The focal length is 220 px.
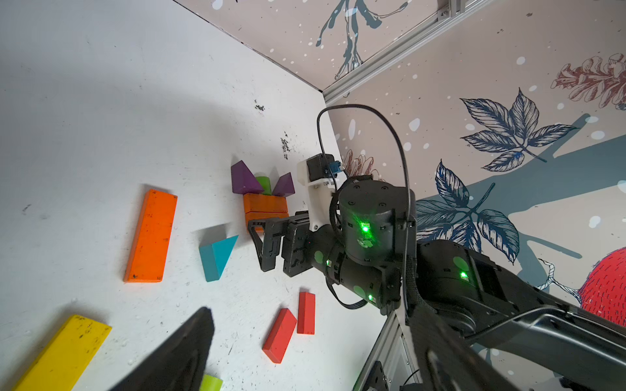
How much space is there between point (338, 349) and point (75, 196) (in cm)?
46.3

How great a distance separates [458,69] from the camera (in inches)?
23.09

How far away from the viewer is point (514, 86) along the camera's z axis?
1.698 ft

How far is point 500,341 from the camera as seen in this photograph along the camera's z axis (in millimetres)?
195

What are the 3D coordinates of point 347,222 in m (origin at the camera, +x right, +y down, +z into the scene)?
(0.033, 0.026, 0.202)

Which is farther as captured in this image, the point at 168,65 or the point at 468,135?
the point at 468,135

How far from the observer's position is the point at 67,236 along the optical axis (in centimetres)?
19.0

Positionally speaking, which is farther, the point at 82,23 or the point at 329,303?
the point at 329,303

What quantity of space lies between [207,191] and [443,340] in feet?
1.00

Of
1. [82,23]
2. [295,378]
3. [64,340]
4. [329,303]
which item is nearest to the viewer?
[64,340]

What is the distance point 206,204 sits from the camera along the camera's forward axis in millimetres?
302

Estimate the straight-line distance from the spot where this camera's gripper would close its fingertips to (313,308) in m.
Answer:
0.33

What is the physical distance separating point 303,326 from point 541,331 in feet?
0.96

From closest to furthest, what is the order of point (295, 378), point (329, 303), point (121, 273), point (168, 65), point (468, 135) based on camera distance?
point (121, 273) → point (168, 65) → point (295, 378) → point (329, 303) → point (468, 135)

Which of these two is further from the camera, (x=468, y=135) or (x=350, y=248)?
(x=468, y=135)

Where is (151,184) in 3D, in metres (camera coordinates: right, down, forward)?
(-0.185, -0.007, 0.254)

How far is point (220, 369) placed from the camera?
0.842ft

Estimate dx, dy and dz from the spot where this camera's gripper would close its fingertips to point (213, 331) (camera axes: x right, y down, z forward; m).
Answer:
(-0.044, 0.008, 0.002)

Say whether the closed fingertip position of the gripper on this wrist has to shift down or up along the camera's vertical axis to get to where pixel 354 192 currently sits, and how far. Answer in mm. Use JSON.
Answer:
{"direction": "up", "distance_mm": 49}

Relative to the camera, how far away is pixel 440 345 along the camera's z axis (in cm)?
7.5

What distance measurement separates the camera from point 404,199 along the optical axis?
0.20m

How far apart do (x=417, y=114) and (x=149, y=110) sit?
64.5 centimetres

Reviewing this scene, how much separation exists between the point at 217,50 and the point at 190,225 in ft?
1.03

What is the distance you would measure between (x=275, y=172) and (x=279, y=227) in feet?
0.61

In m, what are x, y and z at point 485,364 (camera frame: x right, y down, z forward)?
(0.051, 0.048, 0.065)

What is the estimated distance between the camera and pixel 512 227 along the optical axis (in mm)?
525

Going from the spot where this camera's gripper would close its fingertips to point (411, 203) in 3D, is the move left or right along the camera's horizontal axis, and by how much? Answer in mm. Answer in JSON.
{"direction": "right", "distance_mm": 90}
